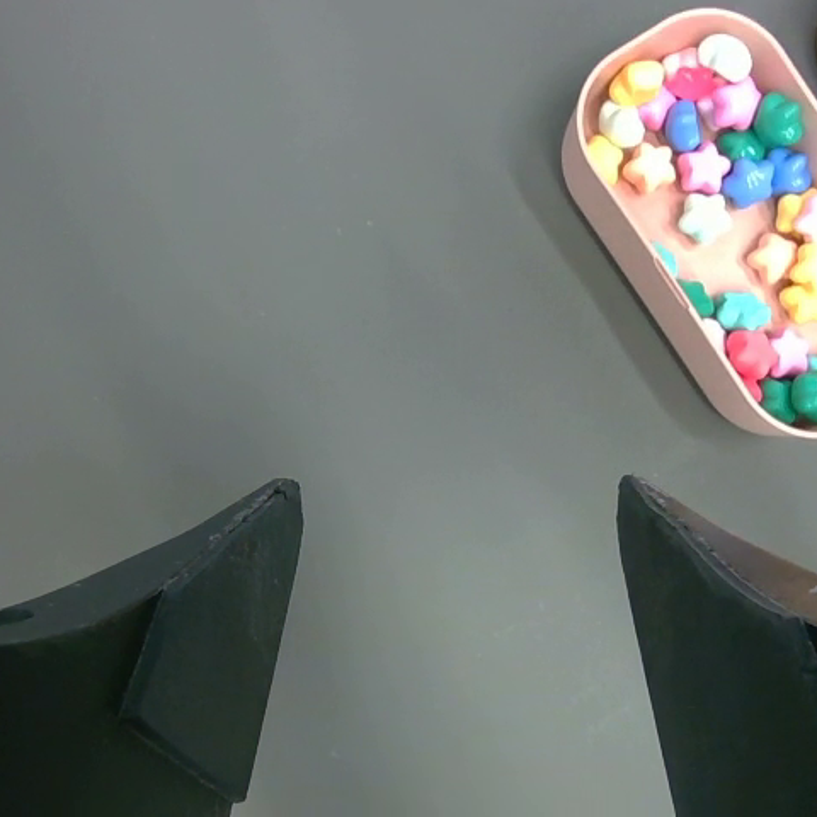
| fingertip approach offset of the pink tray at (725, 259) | 17.9 cm |
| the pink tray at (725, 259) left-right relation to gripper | right |
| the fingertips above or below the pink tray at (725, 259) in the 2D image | below |
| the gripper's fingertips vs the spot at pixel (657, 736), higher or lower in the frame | higher |
